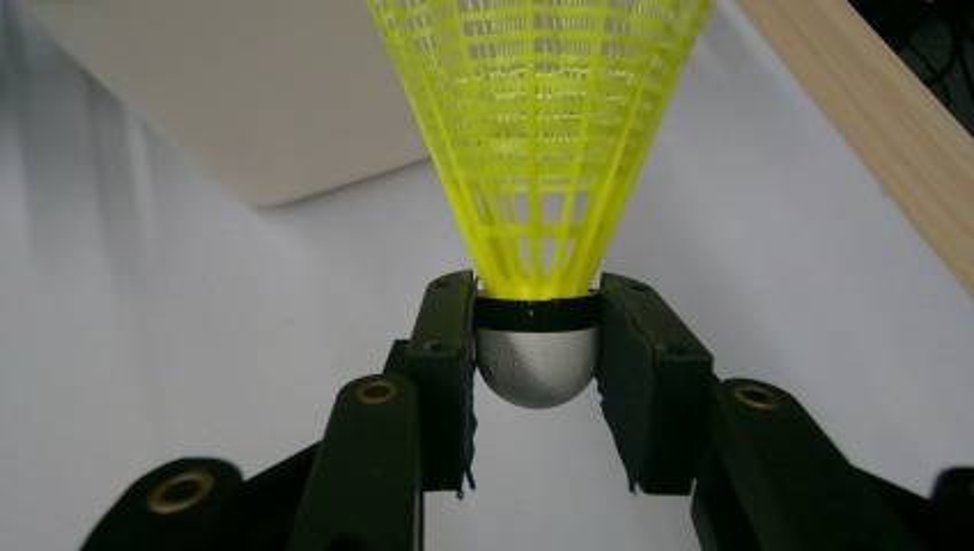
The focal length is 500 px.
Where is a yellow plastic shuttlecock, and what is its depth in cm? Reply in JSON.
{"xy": [538, 76], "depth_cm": 7.5}
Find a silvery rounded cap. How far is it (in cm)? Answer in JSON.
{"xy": [536, 338], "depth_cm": 9.1}
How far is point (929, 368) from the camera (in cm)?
24.6
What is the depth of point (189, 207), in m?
0.280
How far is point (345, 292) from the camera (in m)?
0.261
